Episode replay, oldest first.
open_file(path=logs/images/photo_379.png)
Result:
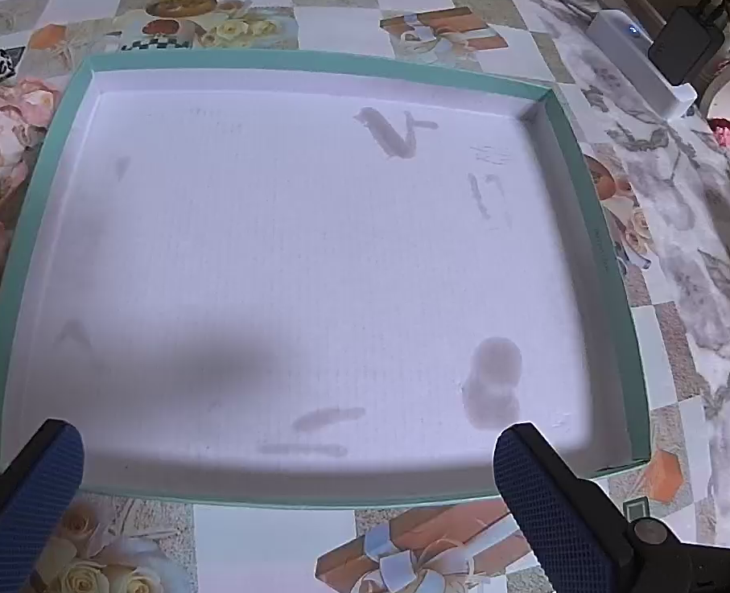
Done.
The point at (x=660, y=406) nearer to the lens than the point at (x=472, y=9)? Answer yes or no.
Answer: yes
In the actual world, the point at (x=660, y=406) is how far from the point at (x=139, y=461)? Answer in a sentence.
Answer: The direct distance between the point at (x=660, y=406) and the point at (x=139, y=461) works out to 27.3 cm.
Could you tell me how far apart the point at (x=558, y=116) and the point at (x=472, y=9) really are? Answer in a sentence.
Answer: In the real scene, the point at (x=558, y=116) and the point at (x=472, y=9) are separated by 14.8 cm, point to point.
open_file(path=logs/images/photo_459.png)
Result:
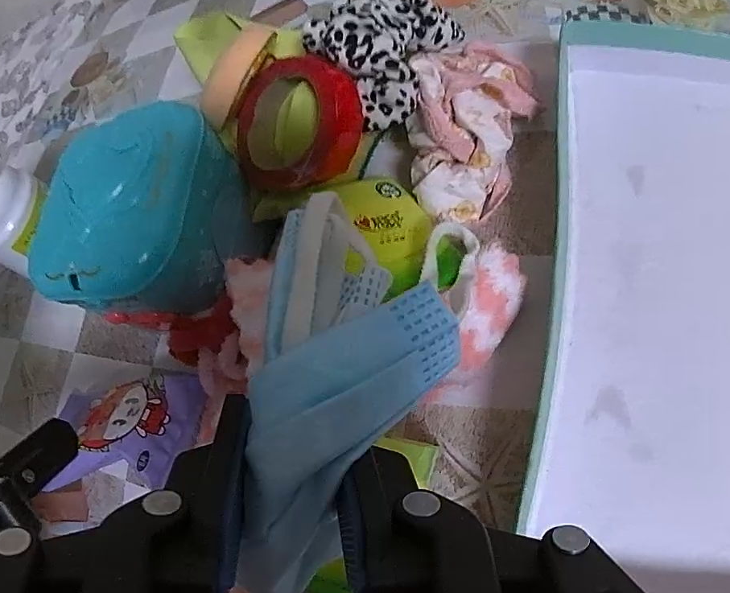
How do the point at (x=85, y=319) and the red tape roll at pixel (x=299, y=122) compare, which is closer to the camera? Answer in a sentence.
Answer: Of the point at (x=85, y=319) and the red tape roll at pixel (x=299, y=122), the camera is closer to the red tape roll at pixel (x=299, y=122).
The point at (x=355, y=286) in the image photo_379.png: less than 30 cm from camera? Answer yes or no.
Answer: yes
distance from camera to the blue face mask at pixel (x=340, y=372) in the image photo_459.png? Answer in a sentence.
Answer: From the lens, the blue face mask at pixel (x=340, y=372) in the image photo_459.png is about 9.9 cm away.
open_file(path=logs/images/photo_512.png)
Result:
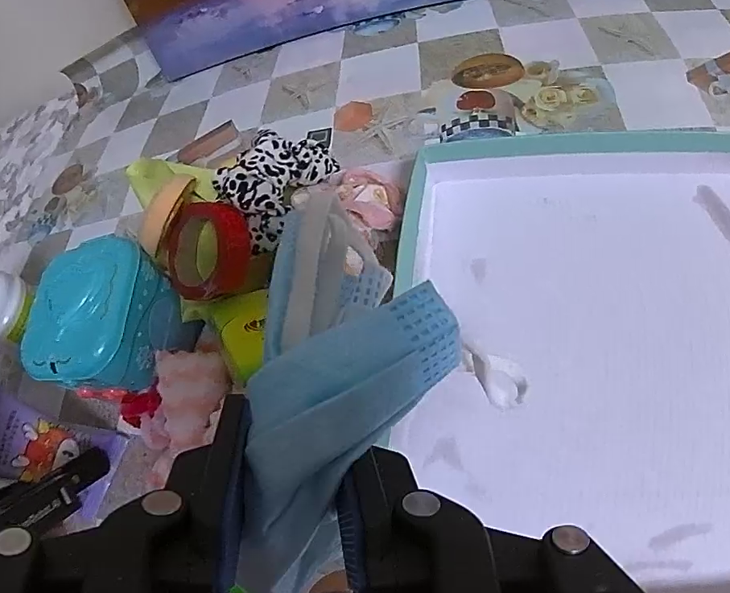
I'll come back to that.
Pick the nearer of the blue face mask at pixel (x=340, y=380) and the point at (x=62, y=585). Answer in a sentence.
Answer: Weighing the blue face mask at pixel (x=340, y=380) against the point at (x=62, y=585) for camera distance, the nearer is the point at (x=62, y=585).
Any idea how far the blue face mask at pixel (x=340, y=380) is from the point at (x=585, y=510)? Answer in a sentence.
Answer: The direct distance between the blue face mask at pixel (x=340, y=380) and the point at (x=585, y=510) works out to 15.6 cm.
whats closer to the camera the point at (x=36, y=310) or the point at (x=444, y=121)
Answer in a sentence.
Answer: When the point at (x=36, y=310) and the point at (x=444, y=121) are compared by distance to the camera, the closer is the point at (x=36, y=310).
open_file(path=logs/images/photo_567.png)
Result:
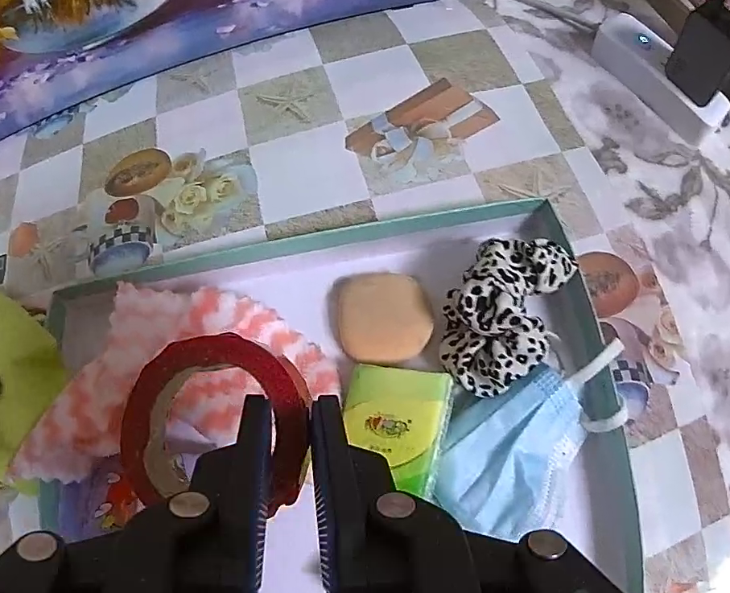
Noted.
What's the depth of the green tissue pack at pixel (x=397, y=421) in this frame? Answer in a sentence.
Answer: From the viewpoint of this photo, the green tissue pack at pixel (x=397, y=421) is 21.6 cm away.
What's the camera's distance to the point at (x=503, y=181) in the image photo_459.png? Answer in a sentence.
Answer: The depth of the point at (x=503, y=181) in the image photo_459.png is 19.7 cm.
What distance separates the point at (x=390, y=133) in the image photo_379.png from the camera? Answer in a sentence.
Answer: The point at (x=390, y=133) in the image photo_379.png appears at a camera distance of 28.0 cm.
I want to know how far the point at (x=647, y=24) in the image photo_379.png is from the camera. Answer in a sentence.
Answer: The estimated depth of the point at (x=647, y=24) in the image photo_379.png from the camera is 45.0 cm.
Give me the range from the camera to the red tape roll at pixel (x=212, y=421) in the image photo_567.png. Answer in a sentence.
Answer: The estimated depth of the red tape roll at pixel (x=212, y=421) in the image photo_567.png from the camera is 20.8 cm.
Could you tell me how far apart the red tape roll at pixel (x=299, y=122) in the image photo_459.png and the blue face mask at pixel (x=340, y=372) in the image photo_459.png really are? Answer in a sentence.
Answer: Measured point to point, the red tape roll at pixel (x=299, y=122) in the image photo_459.png and the blue face mask at pixel (x=340, y=372) in the image photo_459.png are 11.6 cm apart.
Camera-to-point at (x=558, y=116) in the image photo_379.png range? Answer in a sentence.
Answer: From the lens, the point at (x=558, y=116) in the image photo_379.png is about 28.5 cm away.
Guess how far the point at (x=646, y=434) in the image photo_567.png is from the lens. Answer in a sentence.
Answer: The scene depth at the point at (x=646, y=434) in the image photo_567.png is 23.3 cm.
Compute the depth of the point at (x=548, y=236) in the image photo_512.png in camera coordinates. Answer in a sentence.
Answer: In camera coordinates, the point at (x=548, y=236) in the image photo_512.png has a depth of 25.3 cm.
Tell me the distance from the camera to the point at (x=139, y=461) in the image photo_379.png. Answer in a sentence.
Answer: The estimated depth of the point at (x=139, y=461) in the image photo_379.png from the camera is 18.3 cm.
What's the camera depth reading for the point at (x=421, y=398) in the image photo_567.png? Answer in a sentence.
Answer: The point at (x=421, y=398) in the image photo_567.png has a depth from the camera of 21.7 cm.
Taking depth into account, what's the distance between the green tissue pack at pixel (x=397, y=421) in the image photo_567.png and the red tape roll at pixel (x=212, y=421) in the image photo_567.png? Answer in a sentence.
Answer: The distance of the green tissue pack at pixel (x=397, y=421) in the image photo_567.png from the red tape roll at pixel (x=212, y=421) in the image photo_567.png is about 8.2 cm.
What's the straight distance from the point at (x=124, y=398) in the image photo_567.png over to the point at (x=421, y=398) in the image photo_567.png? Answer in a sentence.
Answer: The point at (x=421, y=398) in the image photo_567.png lies at a distance from the point at (x=124, y=398) in the image photo_567.png of about 13.4 cm.
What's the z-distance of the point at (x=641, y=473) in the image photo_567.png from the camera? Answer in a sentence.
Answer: Looking through the camera, the point at (x=641, y=473) in the image photo_567.png is about 22.5 cm away.
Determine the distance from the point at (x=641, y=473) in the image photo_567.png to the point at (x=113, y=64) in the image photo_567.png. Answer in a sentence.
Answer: The real-world distance between the point at (x=641, y=473) in the image photo_567.png and the point at (x=113, y=64) in the image photo_567.png is approximately 47.0 cm.
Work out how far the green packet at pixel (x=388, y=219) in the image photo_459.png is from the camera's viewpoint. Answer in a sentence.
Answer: The image puts the green packet at pixel (x=388, y=219) in the image photo_459.png at a depth of 18.7 cm.
